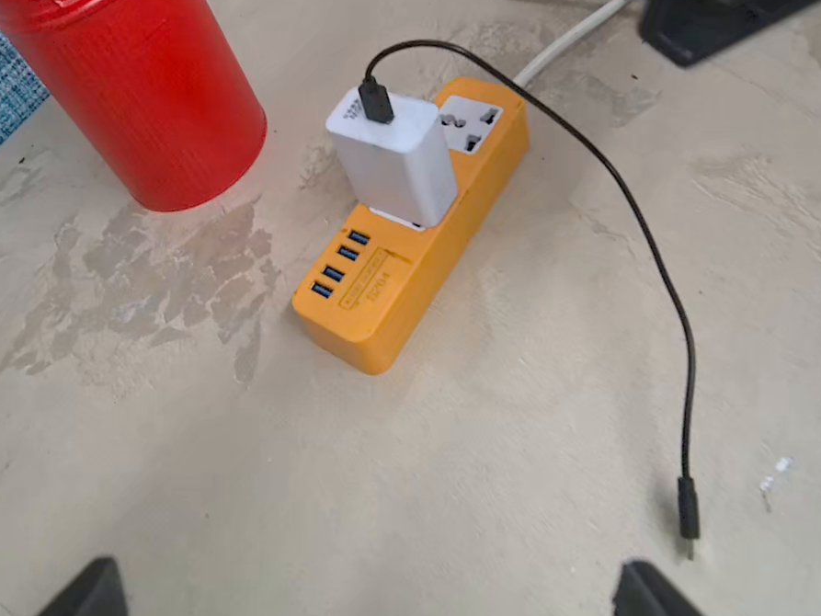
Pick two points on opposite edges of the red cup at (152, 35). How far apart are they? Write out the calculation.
Real span: about 9.6 cm
Edges: (49, 89), (209, 6)
Span in pixels = sqrt((209 - 49)^2 + (89 - 6)^2) = 180 px
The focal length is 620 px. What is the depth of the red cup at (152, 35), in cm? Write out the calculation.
Distance from the camera = focal length * real span / span in pixels = 620 * 9.6 / 180 = 33.1 cm
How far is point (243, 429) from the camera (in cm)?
29.7
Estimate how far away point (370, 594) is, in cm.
23.9
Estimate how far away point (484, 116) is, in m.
0.33
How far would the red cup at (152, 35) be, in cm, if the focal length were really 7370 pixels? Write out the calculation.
Distance from the camera = focal length * real span / span in pixels = 7370 * 9.6 / 180 = 393.1 cm
